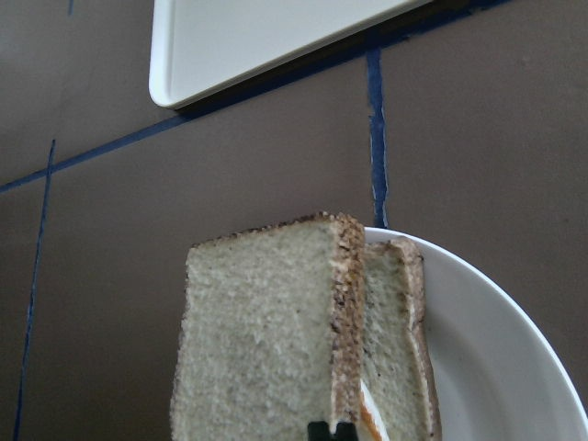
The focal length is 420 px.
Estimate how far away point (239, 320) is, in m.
0.157
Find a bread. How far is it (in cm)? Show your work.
Position in the image: (270, 353)
Edge pixels: (182, 327), (361, 327)
Apparent span = 361 - 182 = 179 px
Real span ≈ 6.9 cm
Depth = focal length * real span / apparent span = 420 * 6.9 / 179 = 16.2 cm
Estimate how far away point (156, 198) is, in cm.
36.3
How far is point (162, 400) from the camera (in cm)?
31.2
